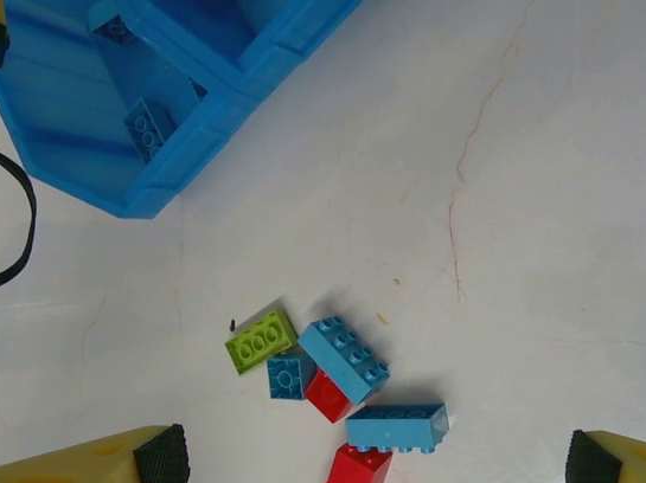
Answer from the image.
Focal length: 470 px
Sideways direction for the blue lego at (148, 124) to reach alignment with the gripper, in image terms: right.
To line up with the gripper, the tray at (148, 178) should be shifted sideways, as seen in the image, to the right.
